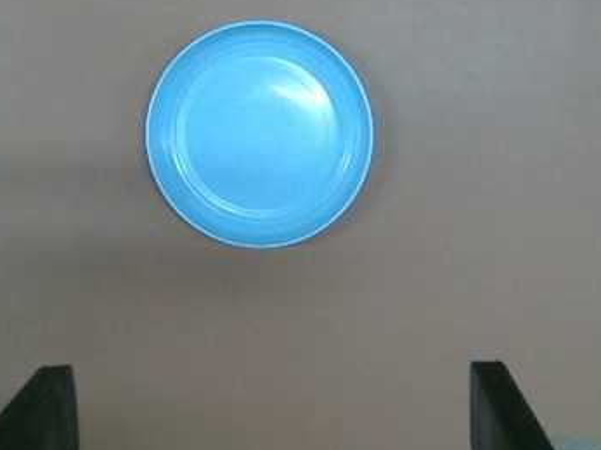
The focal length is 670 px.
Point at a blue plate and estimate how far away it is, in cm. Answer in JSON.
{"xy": [262, 134], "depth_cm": 59.9}
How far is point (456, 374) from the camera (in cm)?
61.1
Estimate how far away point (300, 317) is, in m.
0.611
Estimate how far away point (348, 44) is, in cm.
59.9
